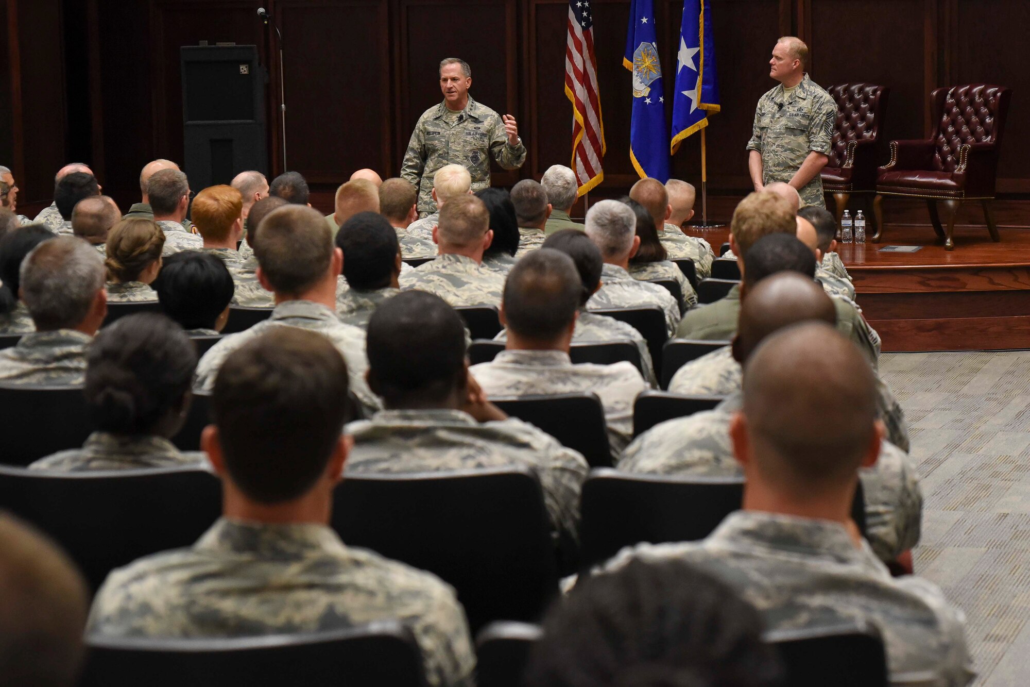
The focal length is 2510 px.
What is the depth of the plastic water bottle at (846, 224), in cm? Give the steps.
Endpoints: (846, 209), (847, 243)
Real size: about 24.3 cm
Size in pixels = sqrt((847 - 846)^2 + (243 - 209)^2) = 34 px
Depth = focal length * real size / size in pixels = 2510 * 24.3 / 34 = 1793.9 cm
